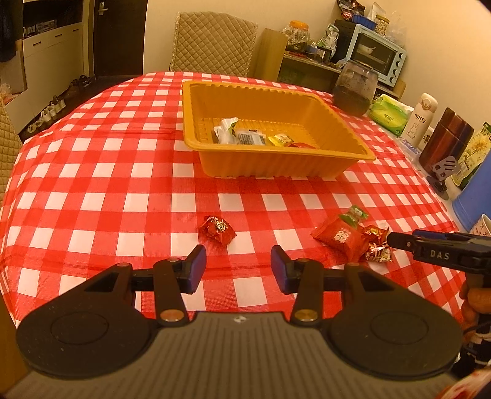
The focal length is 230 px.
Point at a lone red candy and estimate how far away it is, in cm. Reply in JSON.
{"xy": [217, 230], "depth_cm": 21.8}
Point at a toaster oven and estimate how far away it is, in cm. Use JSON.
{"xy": [379, 54], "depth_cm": 104.3}
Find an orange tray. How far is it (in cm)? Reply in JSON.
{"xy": [276, 166], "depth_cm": 29.5}
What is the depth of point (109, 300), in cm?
6.0
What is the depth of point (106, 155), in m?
0.29
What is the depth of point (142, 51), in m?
2.33
